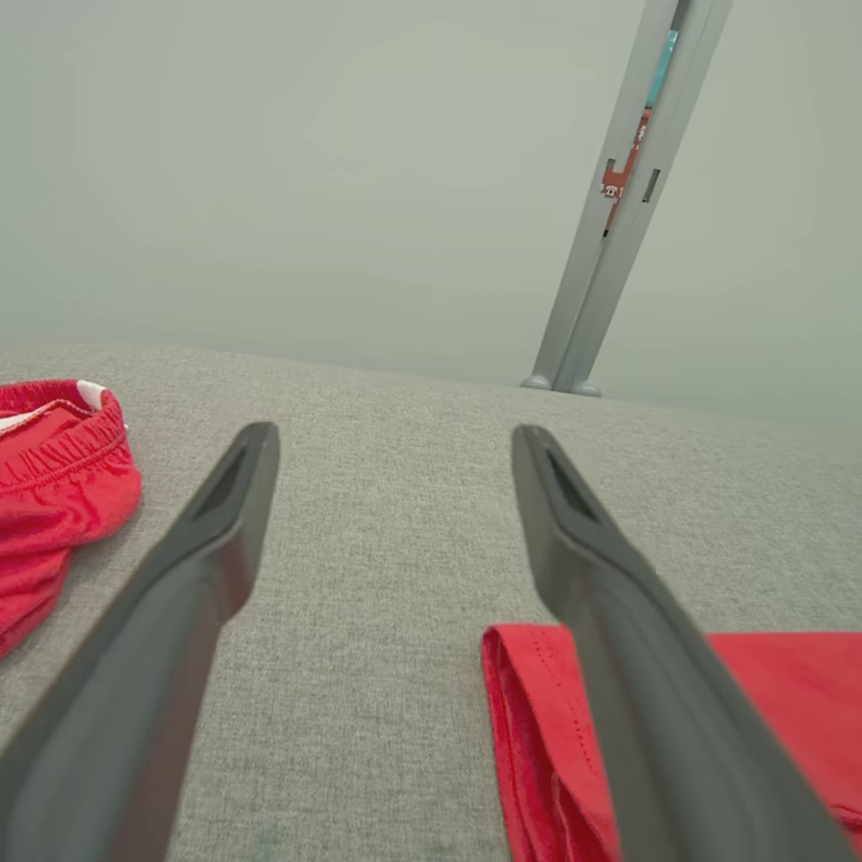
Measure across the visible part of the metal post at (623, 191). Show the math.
Real span ≈ 7.7 cm
Edges: (592, 181), (657, 203)
Apparent span = √((657 - 592)² + (203 - 181)²) = 69 px
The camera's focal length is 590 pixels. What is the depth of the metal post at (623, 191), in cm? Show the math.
Depth = focal length × real span / apparent span = 590 × 7.7 / 69 = 65.8 cm
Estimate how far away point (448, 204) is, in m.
0.632
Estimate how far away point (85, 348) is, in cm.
40.8
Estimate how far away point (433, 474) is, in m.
0.309
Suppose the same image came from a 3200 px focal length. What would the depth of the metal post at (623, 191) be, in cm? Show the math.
Depth = focal length × real span / apparent span = 3200 × 7.7 / 69 = 357.1 cm
